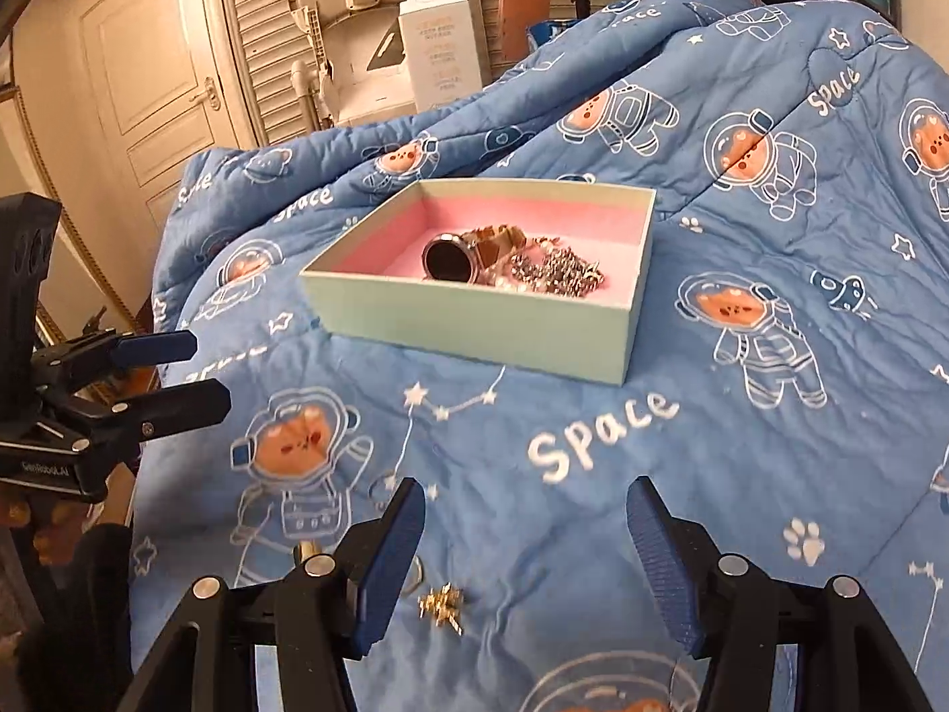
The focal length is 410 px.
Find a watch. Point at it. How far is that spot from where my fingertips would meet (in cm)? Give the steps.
Where the fingertips would meet: at (527, 490), depth ≈ 12.9 cm
Watch: at (466, 256), depth ≈ 25.4 cm
Forward = object depth − fingertip depth = 25.4 − 12.9 = 12.5 cm
Right of the fingertips ≈ -3.8 cm
Down from the fingertips ≈ -11.3 cm
Distance = √(forward² + right² + down²) = √(12.5² + (-3.8)² + (-11.3)²) = 17.3 cm
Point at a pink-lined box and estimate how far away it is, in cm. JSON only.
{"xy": [365, 286], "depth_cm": 21.4}
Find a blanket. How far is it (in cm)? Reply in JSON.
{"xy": [840, 389], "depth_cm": 18.1}
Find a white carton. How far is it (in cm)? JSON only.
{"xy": [448, 68], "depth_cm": 52.3}
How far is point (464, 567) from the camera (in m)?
0.147
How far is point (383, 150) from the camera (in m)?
0.390
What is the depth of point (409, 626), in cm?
12.9
